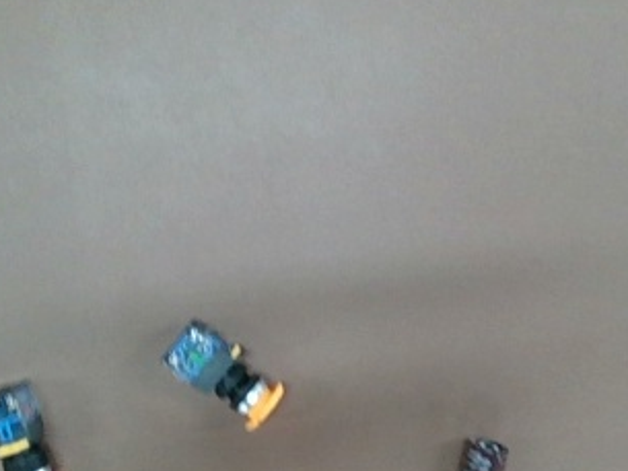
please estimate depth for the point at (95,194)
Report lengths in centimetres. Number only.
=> 54.6
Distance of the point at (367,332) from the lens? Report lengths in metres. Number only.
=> 0.564
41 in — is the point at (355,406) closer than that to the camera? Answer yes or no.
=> yes
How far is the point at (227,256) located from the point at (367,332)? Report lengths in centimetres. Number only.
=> 11.2
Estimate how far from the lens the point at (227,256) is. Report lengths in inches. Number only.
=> 21.8
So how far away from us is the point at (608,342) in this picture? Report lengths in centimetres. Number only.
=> 57.6
